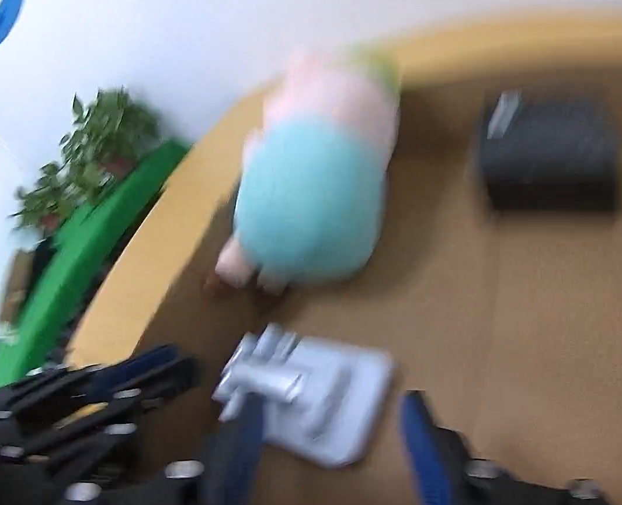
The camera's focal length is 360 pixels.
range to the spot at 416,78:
25.9 cm
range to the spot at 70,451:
8.8 cm
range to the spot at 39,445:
8.5 cm
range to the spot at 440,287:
21.0 cm
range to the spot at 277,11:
70.7 cm
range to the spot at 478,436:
14.2 cm
